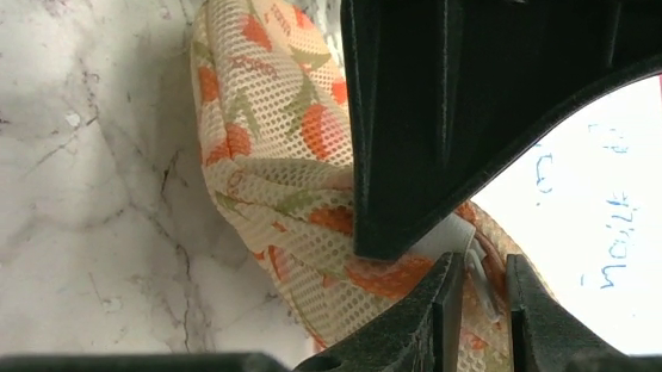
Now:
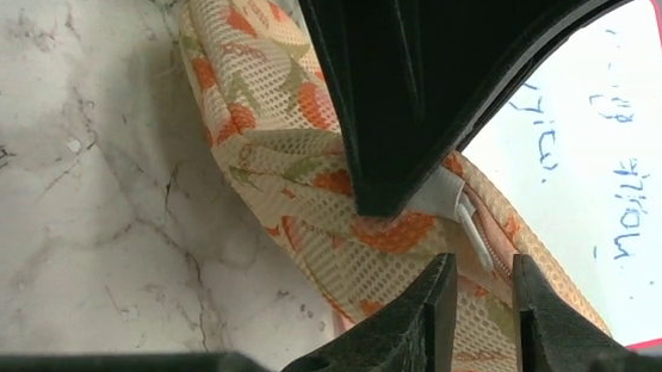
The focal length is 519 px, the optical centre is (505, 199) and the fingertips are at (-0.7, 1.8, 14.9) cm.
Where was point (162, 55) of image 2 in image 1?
[174, 35]
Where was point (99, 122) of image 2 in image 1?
[102, 97]
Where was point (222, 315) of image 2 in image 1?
[207, 314]
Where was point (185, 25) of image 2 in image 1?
[198, 29]
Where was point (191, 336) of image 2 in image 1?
[173, 334]
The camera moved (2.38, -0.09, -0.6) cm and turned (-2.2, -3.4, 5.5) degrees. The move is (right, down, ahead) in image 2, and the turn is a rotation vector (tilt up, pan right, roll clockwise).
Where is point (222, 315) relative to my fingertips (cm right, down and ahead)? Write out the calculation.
In image 1: (207, 314)
Lens distortion: small
Without the rotation = (207, 314) rotated by (2.2, 3.4, -5.5) degrees = (260, 316)
Shift in x = 260 - 222 = 38 px
Pixels from centre = 260 - 505 = -245 px
Depth = (focal length · move right - pixels from centre · move ahead) / shift = (519 · 2.38 - (-245) · (-0.6)) / 38 = (1235.22 - 147) / 38 = 1088.22 / 38 = 28.6 cm
Right of the camera ≈ -15.8 cm
Down from the camera ≈ 6.5 cm
From the fingertips = (right, down, depth) - fingertips = (-15.8, 6.5, 28.6) - (-0.7, 1.8, 14.9) = (-15.1, 4.7, 13.7) cm
Between the fingers? no
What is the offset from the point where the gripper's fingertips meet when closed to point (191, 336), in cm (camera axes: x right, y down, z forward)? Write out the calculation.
In image 1: (173, 334)
Lens distortion: small
Without the rotation = (173, 334) rotated by (2.2, 3.4, -5.5) degrees = (231, 337)
Shift in x = 231 - 191 = 40 px
Pixels from centre = 231 - 505 = -274 px
Depth = (focal length · move right - pixels from centre · move ahead) / shift = (519 · 2.38 - (-274) · (-0.6)) / 40 = (1235.22 - 164.4) / 40 = 1070.82 / 40 = 26.8 cm
Right of the camera ≈ -16.5 cm
Down from the camera ≈ 7.2 cm
From the fingertips = (right, down, depth) - fingertips = (-16.5, 7.2, 26.8) - (-0.7, 1.8, 14.9) = (-15.8, 5.4, 11.9) cm
Between the fingers? no
